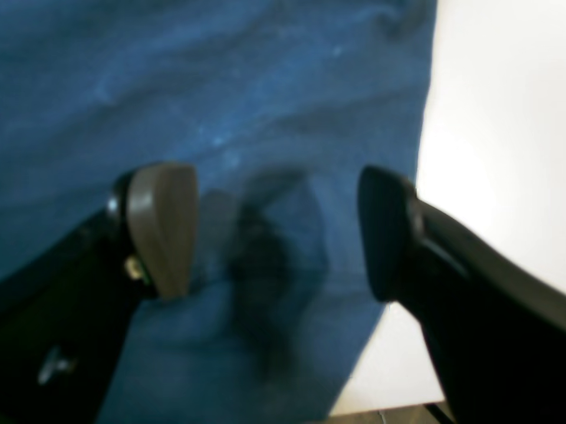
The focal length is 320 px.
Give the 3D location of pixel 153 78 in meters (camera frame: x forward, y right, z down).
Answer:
(0.128, -0.052, -0.053)

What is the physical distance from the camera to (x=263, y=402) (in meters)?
0.130

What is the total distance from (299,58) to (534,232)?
135 millimetres

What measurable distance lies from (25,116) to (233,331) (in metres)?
0.115

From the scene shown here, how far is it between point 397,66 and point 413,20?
0.89 inches

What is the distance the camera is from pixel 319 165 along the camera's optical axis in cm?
12.5

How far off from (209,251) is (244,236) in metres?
0.015

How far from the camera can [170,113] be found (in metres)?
0.121

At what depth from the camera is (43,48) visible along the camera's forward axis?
127mm

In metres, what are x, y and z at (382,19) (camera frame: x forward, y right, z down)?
(0.143, 0.044, -0.085)

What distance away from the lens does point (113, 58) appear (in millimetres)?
132

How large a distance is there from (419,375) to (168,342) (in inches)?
4.46

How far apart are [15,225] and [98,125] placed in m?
0.047

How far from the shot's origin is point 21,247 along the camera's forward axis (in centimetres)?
11.4

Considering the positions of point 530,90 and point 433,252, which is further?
point 530,90

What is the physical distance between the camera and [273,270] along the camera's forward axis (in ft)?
0.405

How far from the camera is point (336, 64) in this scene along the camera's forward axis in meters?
0.142

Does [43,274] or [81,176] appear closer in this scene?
[43,274]

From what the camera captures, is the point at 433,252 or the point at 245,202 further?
the point at 245,202

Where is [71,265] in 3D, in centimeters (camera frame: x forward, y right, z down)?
(6.4, -4.3, 1.1)

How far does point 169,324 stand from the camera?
0.119 meters
